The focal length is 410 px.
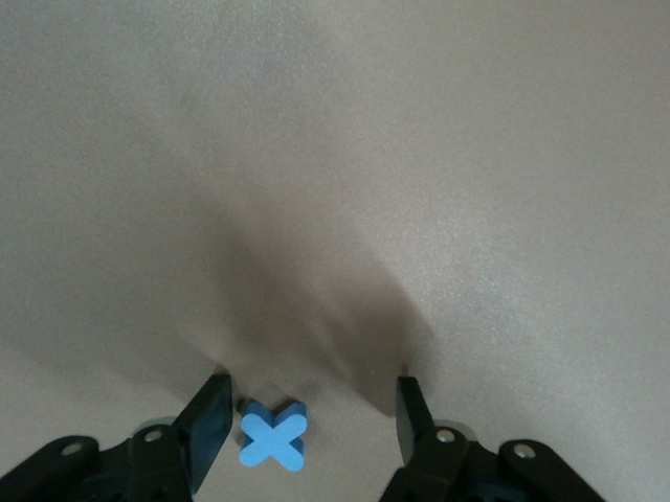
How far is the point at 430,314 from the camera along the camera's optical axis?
14.7 cm

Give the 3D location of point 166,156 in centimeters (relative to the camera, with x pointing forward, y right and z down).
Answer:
(13.3, -5.6, -3.3)

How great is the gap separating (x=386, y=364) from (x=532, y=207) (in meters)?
0.076

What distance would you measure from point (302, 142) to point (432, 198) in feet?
0.158

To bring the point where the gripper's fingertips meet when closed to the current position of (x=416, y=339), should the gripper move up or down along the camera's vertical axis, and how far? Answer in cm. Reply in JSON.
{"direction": "up", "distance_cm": 3.1}

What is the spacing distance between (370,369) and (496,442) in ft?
0.199

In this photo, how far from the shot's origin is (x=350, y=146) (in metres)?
0.135

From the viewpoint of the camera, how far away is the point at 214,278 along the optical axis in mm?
141

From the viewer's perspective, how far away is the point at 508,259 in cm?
14.5

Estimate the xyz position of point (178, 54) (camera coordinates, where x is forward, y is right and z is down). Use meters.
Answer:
(0.127, -0.050, -0.063)

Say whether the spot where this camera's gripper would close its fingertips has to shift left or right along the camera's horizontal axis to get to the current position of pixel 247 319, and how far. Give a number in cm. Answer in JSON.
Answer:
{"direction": "left", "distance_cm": 2.2}

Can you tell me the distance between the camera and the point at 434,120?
134 millimetres

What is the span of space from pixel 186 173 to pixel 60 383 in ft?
0.298

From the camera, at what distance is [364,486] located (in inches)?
6.32

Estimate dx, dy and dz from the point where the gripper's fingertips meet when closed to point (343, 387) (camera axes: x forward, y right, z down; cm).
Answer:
(-1.3, 1.2, -1.3)

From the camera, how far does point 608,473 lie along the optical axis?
0.538 ft

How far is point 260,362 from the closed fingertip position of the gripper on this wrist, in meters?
0.034

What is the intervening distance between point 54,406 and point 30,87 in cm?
11.1

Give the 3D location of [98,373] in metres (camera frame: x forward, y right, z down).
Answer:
(0.146, -0.087, 0.043)

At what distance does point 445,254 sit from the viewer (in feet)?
0.470

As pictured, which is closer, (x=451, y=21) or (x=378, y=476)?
(x=451, y=21)

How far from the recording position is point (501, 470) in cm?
10.4

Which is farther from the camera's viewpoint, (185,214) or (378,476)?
(378,476)

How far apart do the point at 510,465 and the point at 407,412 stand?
1.42 inches
